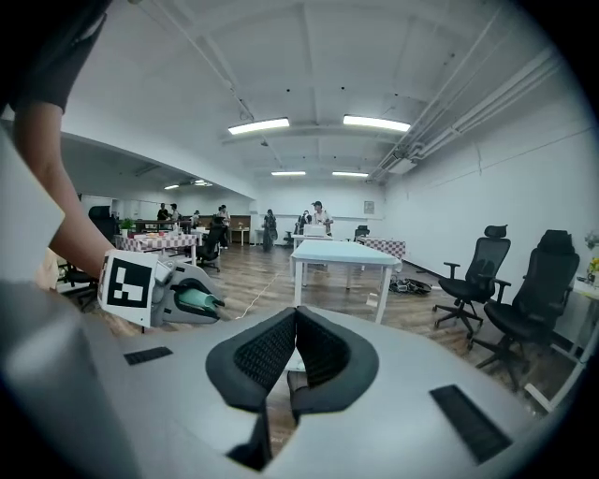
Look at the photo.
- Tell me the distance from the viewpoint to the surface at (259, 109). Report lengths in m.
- 2.50m.
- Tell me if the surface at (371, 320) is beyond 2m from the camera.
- No.
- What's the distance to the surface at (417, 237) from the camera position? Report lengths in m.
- 3.18m.
